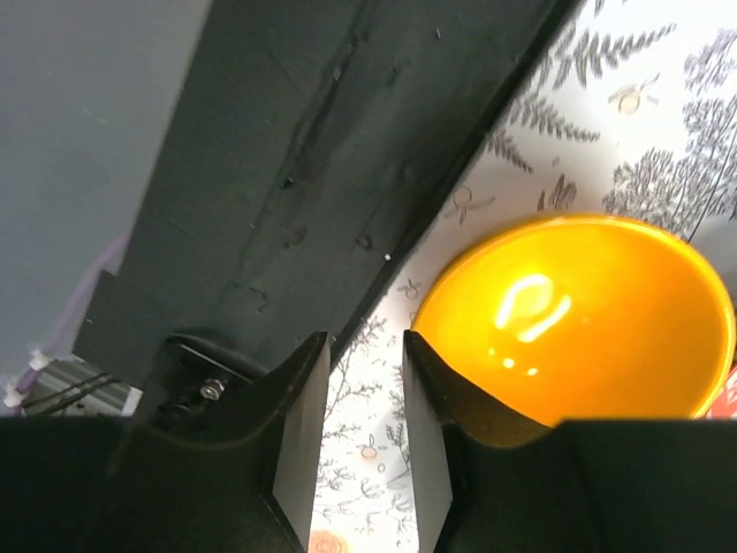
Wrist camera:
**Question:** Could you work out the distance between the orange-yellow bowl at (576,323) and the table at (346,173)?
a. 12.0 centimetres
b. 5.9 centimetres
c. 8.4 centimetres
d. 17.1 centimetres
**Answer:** a

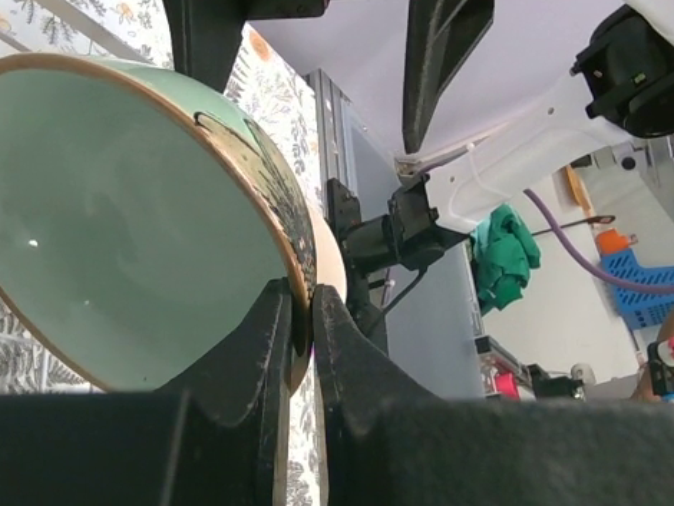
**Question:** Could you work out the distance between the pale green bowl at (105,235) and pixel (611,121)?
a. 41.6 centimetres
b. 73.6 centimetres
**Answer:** a

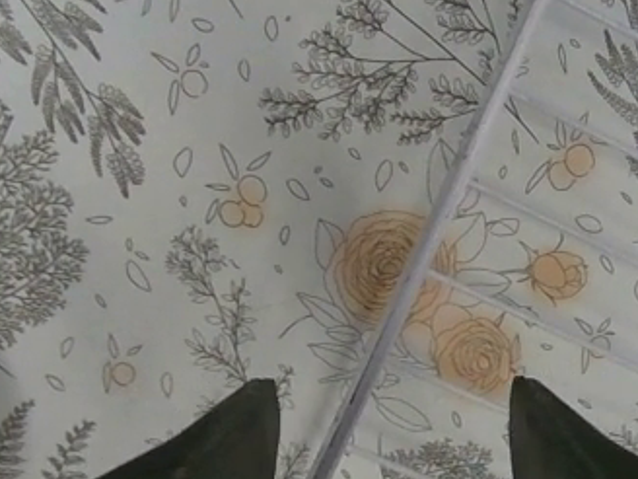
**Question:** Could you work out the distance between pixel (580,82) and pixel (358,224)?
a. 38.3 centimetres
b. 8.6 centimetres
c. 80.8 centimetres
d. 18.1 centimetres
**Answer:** b

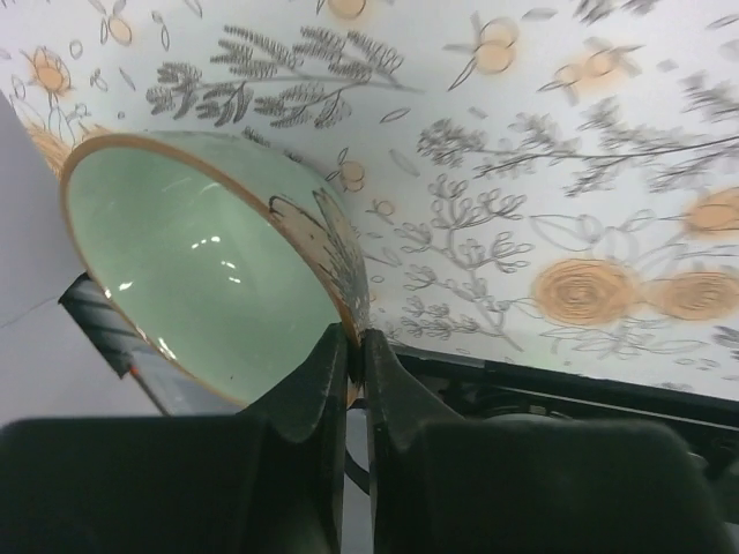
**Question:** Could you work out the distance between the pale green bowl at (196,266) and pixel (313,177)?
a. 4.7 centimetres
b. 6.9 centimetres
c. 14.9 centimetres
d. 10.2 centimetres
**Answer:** b

